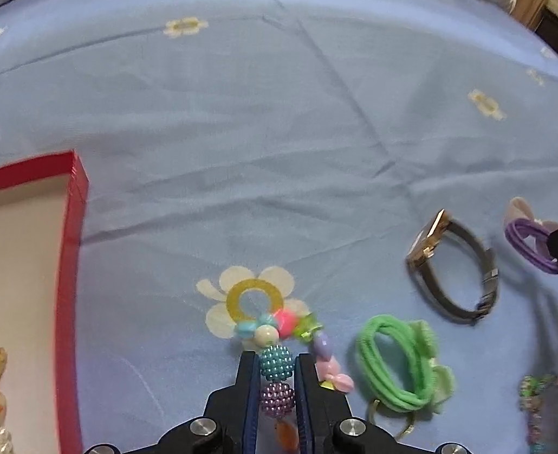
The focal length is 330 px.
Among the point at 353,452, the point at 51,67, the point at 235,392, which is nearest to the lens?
the point at 353,452

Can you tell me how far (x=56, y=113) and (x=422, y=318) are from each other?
290 millimetres

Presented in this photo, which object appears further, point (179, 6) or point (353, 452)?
point (179, 6)

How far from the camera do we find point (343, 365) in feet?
0.452

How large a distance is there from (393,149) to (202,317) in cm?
17.1

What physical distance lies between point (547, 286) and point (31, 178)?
13.88 inches

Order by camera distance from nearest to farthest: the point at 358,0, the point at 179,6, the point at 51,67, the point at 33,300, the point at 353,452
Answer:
the point at 353,452
the point at 33,300
the point at 51,67
the point at 179,6
the point at 358,0

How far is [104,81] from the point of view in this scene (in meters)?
0.235

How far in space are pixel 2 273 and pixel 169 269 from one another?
0.102 metres

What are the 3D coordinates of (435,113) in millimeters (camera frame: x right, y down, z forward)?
(138, -106, 265)

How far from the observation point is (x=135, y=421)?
4.41 inches

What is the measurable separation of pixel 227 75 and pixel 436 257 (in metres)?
0.203

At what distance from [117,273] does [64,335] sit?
0.043 m

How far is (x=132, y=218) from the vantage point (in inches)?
6.65

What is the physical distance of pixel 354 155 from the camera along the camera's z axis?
214 millimetres

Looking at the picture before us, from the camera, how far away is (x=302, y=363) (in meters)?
0.106

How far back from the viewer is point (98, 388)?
0.117 m

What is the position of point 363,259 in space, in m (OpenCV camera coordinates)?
(0.044, 0.016, 0.172)

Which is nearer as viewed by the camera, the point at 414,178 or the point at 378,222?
the point at 378,222

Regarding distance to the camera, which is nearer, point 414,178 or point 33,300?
point 33,300

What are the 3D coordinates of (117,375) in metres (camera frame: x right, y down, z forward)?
(-0.070, 0.062, 0.122)

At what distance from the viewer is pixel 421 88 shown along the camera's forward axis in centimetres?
28.5

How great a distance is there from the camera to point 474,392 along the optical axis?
0.135 metres
